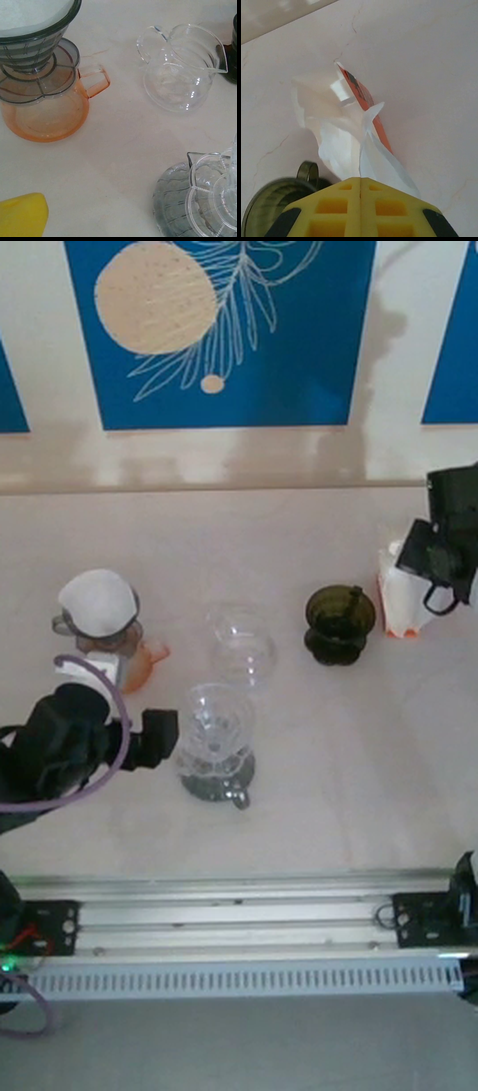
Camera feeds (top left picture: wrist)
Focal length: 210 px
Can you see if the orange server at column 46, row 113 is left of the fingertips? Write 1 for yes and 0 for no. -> 1
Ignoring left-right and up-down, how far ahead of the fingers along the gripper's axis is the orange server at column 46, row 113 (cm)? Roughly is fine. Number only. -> 18
